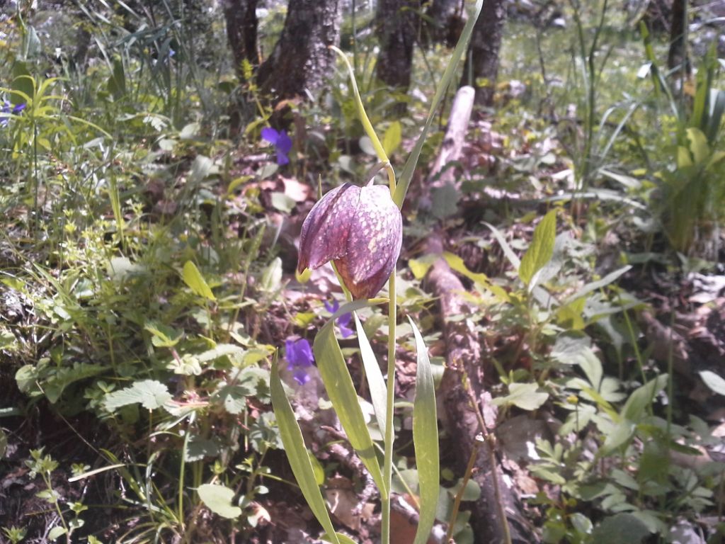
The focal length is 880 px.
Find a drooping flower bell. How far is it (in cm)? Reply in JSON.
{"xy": [354, 237], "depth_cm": 26.3}
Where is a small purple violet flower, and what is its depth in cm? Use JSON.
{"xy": [299, 358], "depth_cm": 39.5}
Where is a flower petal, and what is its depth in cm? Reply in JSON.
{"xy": [371, 243], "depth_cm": 26.2}
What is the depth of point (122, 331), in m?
0.404
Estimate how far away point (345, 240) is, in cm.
26.4
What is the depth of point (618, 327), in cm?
48.6
